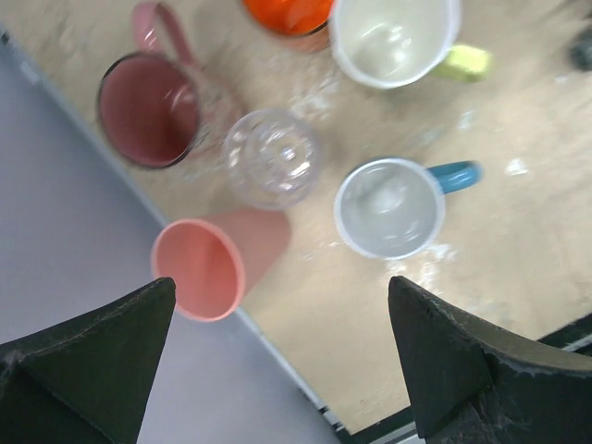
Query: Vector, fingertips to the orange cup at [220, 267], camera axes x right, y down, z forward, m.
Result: (-0.066, 0.014, 0.184)
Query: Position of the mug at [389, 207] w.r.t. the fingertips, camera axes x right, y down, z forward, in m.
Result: (0.101, -0.043, 0.227)
